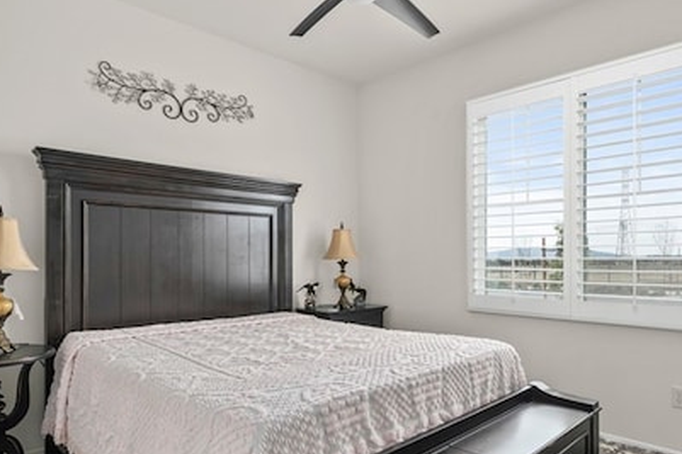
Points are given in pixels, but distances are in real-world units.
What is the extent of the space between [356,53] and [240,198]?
1.54 m

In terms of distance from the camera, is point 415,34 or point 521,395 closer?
point 521,395

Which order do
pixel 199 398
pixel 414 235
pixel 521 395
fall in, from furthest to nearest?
pixel 414 235
pixel 521 395
pixel 199 398

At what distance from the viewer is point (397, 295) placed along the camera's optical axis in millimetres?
4313

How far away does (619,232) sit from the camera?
2851 millimetres

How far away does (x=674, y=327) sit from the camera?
259 cm

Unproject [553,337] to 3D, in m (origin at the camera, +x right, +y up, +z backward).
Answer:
(1.47, -0.76, -3.17)

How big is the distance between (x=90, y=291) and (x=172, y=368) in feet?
4.45

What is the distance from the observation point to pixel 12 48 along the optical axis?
3.04 meters

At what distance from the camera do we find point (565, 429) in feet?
6.12

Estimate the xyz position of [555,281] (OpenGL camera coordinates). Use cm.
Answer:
(147, -38, -318)

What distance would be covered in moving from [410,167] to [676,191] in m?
2.12

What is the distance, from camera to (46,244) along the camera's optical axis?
2.97 metres

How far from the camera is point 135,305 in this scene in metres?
3.23

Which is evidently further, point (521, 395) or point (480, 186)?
point (480, 186)

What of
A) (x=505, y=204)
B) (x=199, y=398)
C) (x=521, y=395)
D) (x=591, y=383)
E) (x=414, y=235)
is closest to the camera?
(x=199, y=398)

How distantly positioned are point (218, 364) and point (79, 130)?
2.01 m

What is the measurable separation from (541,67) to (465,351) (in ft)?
7.36

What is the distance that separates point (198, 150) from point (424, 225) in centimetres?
189

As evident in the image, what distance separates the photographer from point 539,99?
3.34 metres

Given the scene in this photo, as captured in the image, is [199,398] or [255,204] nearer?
[199,398]

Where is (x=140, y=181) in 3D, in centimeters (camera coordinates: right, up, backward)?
(-129, 29, -331)

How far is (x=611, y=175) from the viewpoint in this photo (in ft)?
9.55
